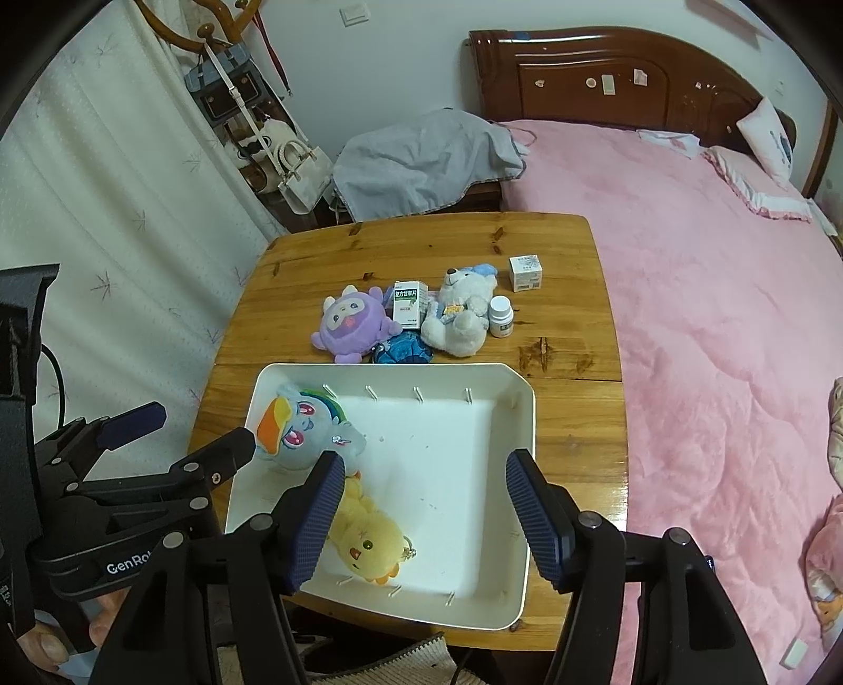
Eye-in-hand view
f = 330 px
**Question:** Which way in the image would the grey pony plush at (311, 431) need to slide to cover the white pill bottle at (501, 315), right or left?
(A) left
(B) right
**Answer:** B

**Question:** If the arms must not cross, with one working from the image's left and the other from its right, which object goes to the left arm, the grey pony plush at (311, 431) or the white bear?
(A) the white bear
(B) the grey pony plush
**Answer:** B

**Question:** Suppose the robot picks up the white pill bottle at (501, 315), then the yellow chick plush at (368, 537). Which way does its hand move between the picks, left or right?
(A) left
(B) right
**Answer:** A

